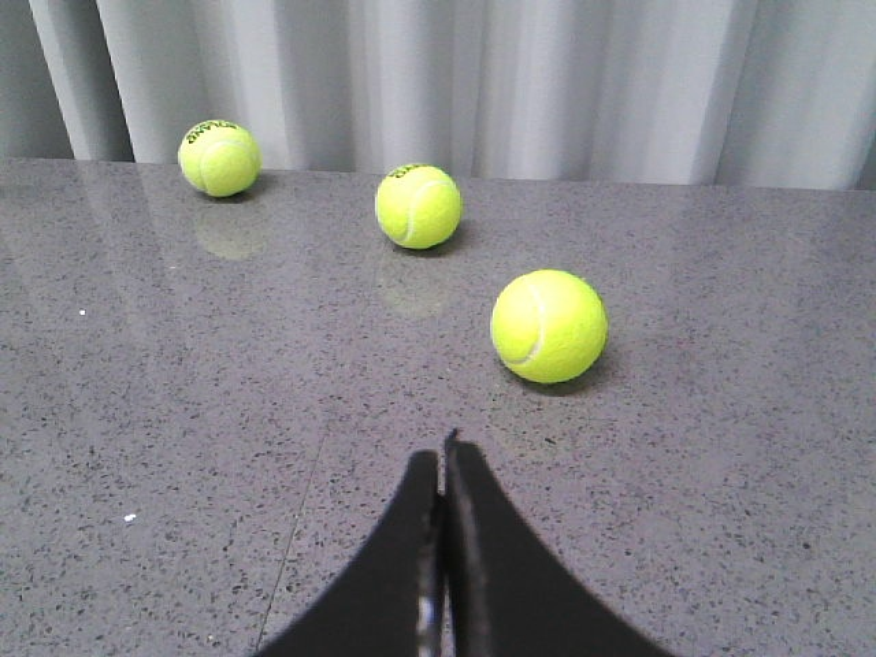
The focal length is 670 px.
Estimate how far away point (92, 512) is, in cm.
32.2
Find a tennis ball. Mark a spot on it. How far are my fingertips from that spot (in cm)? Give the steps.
Where the fingertips would meet: at (450, 497), depth ≈ 11.7 cm
Tennis ball: at (549, 325), depth ≈ 36.8 cm
Ahead = object depth - fingertip depth = 36.8 - 11.7 = 25.1 cm
Right of the fingertips ≈ 6.0 cm
Down from the fingertips ≈ -2.5 cm
Total distance = √(ahead² + right² + down²) = √(25.1² + 6.0² + (-2.5)²) = 25.9 cm
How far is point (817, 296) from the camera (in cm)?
49.1
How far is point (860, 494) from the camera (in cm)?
33.6
